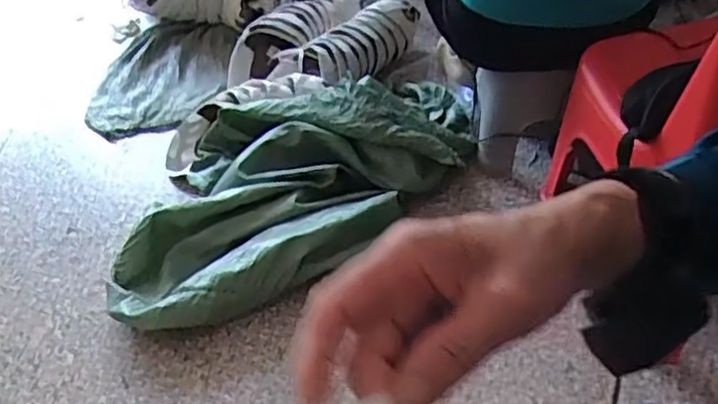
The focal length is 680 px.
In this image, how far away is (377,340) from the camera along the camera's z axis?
10.80 inches

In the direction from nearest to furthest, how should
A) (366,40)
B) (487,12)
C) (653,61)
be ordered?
(653,61)
(487,12)
(366,40)

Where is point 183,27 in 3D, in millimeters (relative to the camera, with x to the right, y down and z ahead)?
(-481, -479, 1873)

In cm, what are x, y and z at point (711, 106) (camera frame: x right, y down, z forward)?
(38.5, -10.4, 74.7)

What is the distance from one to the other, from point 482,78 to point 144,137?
759 millimetres

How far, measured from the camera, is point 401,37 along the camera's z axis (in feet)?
5.26

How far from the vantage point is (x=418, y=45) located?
5.322 ft

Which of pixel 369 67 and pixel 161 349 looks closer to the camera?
pixel 161 349

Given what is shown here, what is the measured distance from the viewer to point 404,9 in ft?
5.18

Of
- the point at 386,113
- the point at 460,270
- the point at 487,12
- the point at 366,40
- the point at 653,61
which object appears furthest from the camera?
the point at 366,40

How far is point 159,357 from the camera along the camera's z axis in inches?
43.96

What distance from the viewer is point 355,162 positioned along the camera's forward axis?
1252 mm

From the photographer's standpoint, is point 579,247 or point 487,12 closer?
point 579,247

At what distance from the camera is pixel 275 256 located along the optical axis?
1.11 metres

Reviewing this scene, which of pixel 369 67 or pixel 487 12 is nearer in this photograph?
pixel 487 12

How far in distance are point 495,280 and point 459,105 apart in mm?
1192

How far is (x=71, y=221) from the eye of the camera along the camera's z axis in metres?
1.37

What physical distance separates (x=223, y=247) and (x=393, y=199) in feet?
1.03

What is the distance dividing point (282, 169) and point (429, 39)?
0.58 m

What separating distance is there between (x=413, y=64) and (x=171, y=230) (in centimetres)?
72.6

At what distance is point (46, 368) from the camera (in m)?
1.12

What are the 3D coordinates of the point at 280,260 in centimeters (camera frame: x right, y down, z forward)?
(-12.9, 9.6, 111.6)

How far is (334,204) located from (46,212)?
2.050 ft
